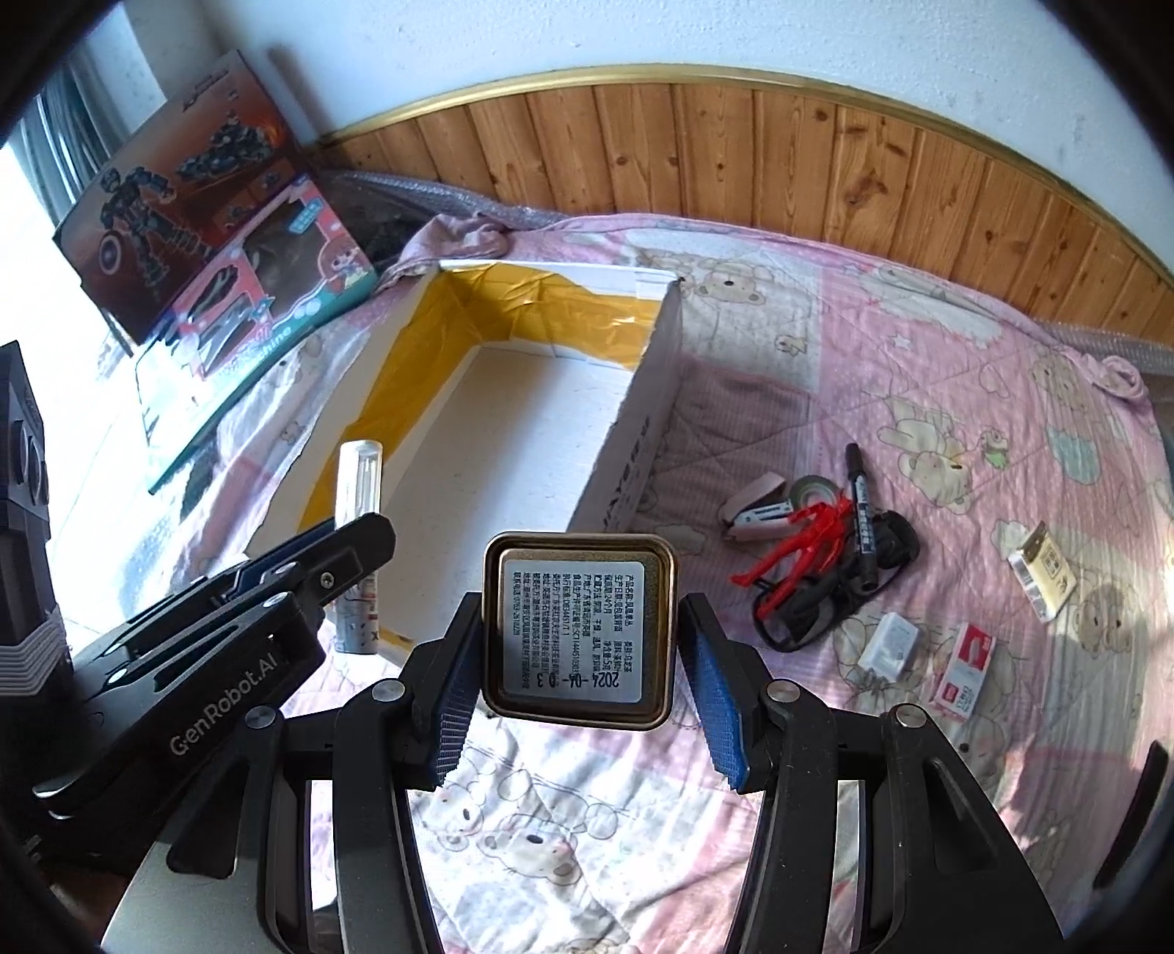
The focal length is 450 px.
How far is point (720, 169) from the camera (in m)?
0.42
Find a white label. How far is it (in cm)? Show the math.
Position in the image: (572, 637)
Opposite edges: (503, 629), (643, 632)
Span in the image = sqrt((643 - 503)^2 + (632 - 629)^2) = 140 px
Physical span ≈ 3.3 cm
Distance from the camera = focal length * physical span / span in the image = 450 * 3.3 / 140 = 10.6 cm
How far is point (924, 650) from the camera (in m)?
0.25
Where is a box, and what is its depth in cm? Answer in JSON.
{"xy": [515, 395], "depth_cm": 42.9}
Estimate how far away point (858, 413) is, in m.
0.35
